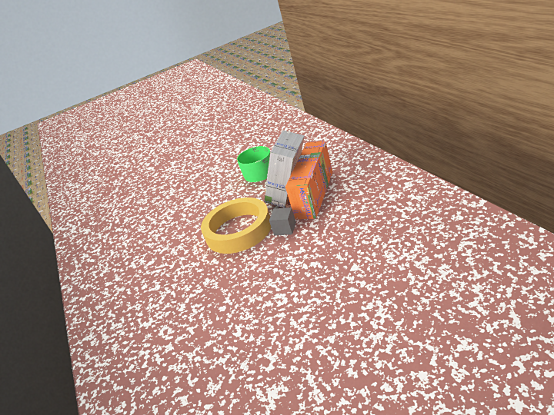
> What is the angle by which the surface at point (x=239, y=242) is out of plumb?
0°
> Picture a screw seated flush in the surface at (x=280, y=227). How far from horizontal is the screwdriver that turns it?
0°
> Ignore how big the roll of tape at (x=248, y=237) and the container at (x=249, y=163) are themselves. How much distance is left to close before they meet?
8 centimeters
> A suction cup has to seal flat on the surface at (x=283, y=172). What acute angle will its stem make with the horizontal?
0°
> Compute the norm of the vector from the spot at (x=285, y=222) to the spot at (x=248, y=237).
5 centimeters
